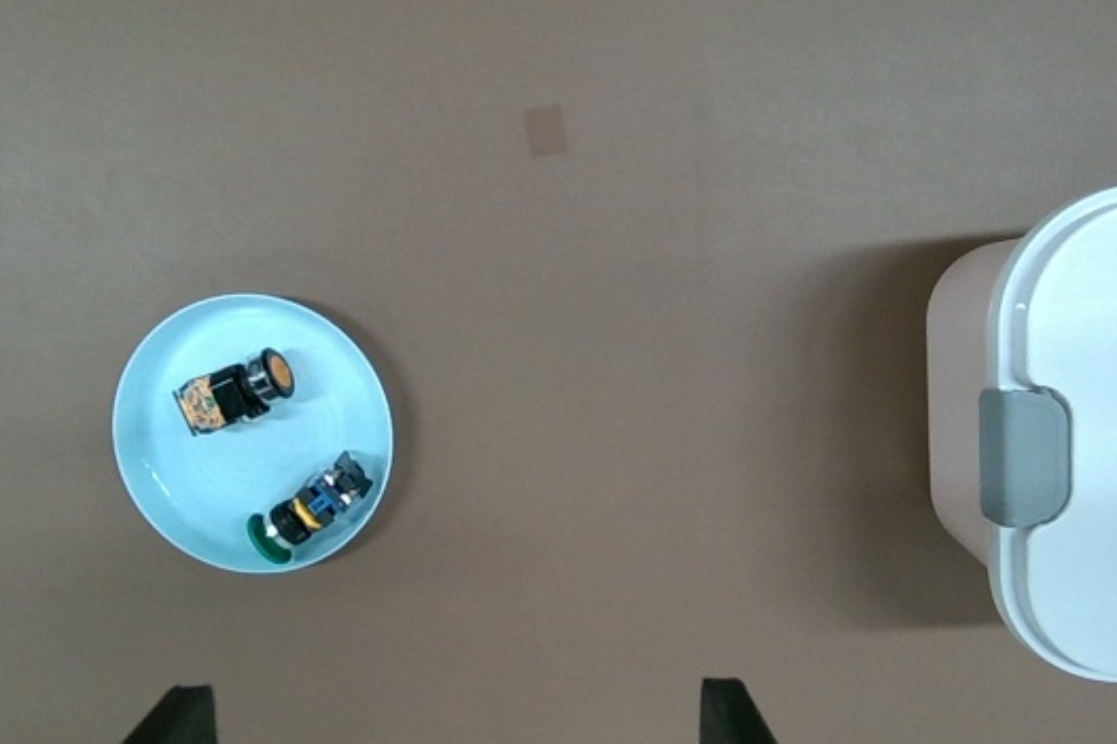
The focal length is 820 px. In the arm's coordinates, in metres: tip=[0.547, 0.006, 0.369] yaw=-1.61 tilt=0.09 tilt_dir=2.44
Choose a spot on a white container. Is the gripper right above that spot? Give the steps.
White container: pixel (1056, 325)
Where the gripper would land: (530, 392)
Gap right in the image ≈ 0.243 m
Gap up in the image ≈ 0.054 m
Image right, in the arm's axes = (cos(yaw), sin(yaw)) = (cos(-1.61), sin(-1.61)) = (-0.039, -0.999)
Image up, in the arm's axes = (-sin(yaw), cos(yaw)) = (0.999, -0.039)
Move = gap right · image right + gap up · image up = 0.243 · (-0.039, -0.999) + 0.054 · (0.999, -0.039) = (0.044, -0.245) m
New position = tip + move = (0.547, 0.006) + (0.044, -0.245) = (0.591, -0.239) m
Length of the move = √(0.044² + (-0.245)²) = 0.249 m
Lined up (within 0.02 m)? 0.249 ≥ 0.02, so no
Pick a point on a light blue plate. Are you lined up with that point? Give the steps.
Light blue plate: pixel (196, 488)
Where the gripper would land: (530, 392)
Gap right in the image ≈ -0.227 m
Gap up in the image ≈ -0.063 m
Image right, in the arm's axes = (cos(yaw), sin(yaw)) = (cos(-1.61), sin(-1.61)) = (-0.039, -0.999)
Image up, in the arm's axes = (-sin(yaw), cos(yaw)) = (0.999, -0.039)
Move = gap right · image right + gap up · image up = -0.227 · (-0.039, -0.999) + (-0.063) · (0.999, -0.039) = (-0.054, 0.229) m
New position = tip + move = (0.547, 0.006) + (-0.054, 0.229) = (0.493, 0.235) m
Length of the move = √((-0.054)² + 0.229²) = 0.235 m
Lined up (within 0.02 m)? 0.235 ≥ 0.02, so no
